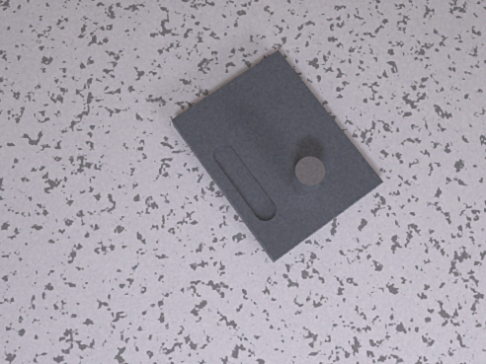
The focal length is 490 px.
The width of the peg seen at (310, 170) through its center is 2 cm.
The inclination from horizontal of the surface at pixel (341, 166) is 0°.
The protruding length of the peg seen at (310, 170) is 3 cm.
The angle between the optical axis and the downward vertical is 14°.
